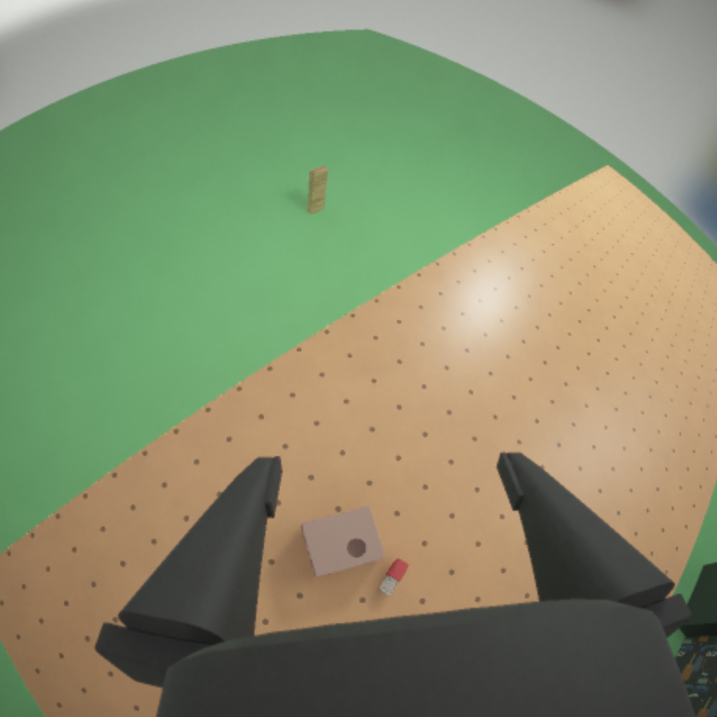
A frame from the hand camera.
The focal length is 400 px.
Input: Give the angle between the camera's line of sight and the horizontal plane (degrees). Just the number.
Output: 57
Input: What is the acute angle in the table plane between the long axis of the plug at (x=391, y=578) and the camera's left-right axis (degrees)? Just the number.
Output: 58
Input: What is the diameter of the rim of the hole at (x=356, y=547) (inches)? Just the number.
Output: 0.7
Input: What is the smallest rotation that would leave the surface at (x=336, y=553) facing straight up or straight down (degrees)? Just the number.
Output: 0
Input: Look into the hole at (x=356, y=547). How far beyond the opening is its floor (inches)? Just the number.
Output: 0.3
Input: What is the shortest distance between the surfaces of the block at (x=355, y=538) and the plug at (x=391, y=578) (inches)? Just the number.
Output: 0.5
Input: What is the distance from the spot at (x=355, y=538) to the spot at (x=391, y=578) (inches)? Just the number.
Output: 2.1
